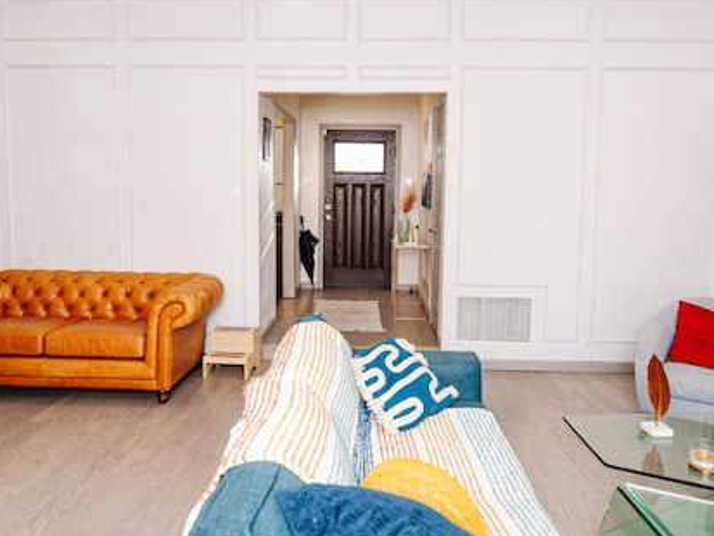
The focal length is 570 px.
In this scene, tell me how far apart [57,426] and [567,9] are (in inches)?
174

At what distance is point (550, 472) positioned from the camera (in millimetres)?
2830

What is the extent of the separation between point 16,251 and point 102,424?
1970mm

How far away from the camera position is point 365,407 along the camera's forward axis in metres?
2.43

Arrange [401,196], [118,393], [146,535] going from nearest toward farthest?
1. [146,535]
2. [118,393]
3. [401,196]

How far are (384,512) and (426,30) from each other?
3.92 meters

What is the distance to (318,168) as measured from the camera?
7441 millimetres

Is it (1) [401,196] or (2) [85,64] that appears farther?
(1) [401,196]

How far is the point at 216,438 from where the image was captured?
329 cm

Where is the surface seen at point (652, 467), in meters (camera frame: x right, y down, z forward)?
(1.11, 0.75, 2.13)

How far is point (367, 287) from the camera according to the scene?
7695 mm

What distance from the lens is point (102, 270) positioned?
456 cm

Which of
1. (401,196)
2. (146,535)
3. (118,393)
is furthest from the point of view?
(401,196)

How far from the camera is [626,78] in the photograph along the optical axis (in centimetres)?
412

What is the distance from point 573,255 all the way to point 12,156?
4.45 meters

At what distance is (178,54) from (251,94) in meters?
0.63

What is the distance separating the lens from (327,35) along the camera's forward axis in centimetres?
424

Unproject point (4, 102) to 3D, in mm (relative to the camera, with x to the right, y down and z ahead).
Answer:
(-2745, -1296, 4509)

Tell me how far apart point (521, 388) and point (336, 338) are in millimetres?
2164

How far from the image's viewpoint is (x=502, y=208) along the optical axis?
14.2 feet

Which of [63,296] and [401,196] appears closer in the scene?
[63,296]

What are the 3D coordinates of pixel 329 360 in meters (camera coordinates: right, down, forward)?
(-0.10, 0.34, 2.12)

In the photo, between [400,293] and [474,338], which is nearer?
[474,338]
